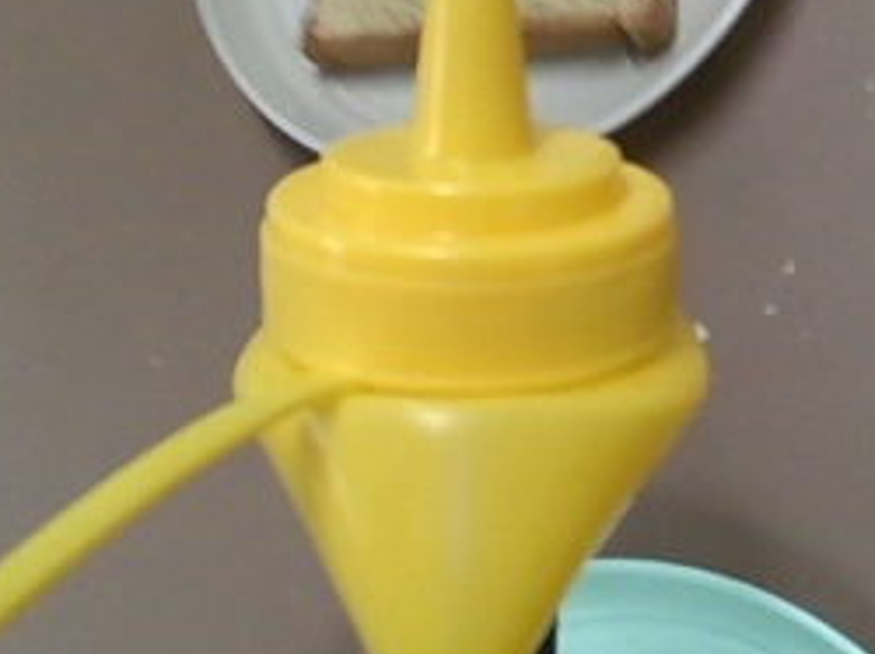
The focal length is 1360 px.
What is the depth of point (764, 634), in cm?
32.1
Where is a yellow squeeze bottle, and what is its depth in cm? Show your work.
Position in the image: (474, 264)
Edge pixels: (283, 478), (702, 353)
Span in the image = sqrt((702 - 283)^2 + (478 - 353)^2) = 437 px
True span ≈ 3.6 cm
Distance from the camera = focal length * true span / span in the image = 1360 * 3.6 / 437 = 11.2 cm
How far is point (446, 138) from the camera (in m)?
0.11
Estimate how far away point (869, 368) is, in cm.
34.8
